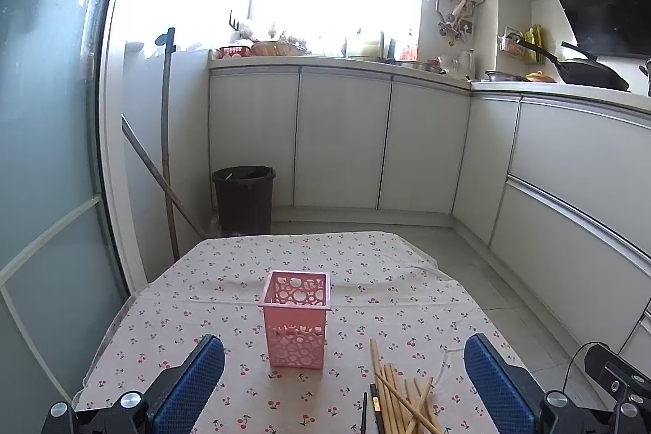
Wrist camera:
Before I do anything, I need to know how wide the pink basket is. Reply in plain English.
Just about 2.6 inches.
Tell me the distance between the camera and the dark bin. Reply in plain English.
40.1 inches from the camera.
